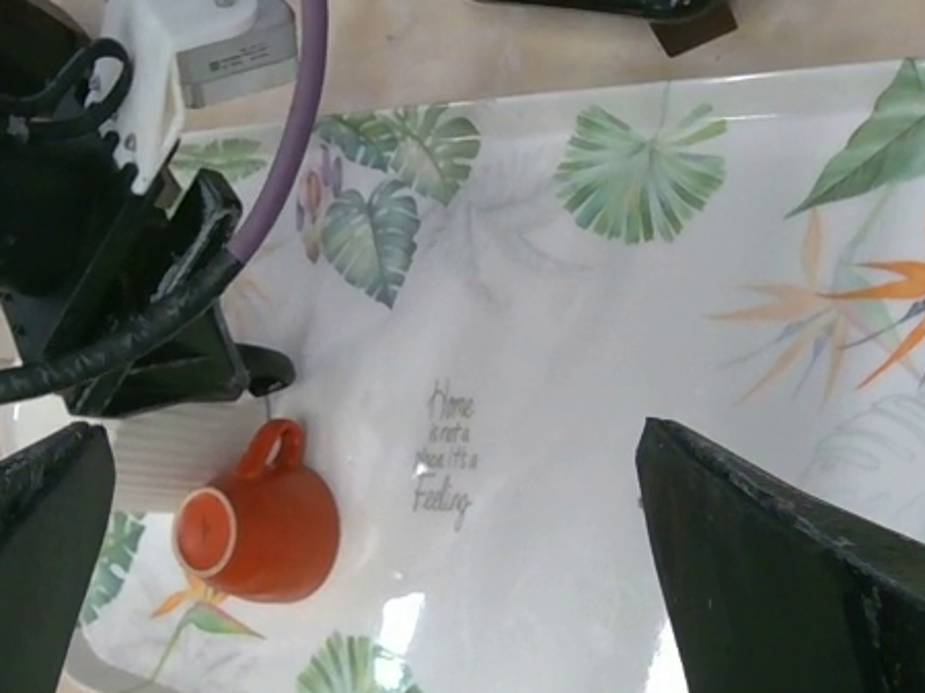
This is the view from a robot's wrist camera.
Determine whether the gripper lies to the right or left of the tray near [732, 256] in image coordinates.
Left.
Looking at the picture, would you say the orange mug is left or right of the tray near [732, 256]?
Left.
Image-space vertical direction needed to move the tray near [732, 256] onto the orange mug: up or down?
Down.
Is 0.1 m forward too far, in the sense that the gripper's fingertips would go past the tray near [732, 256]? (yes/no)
No.
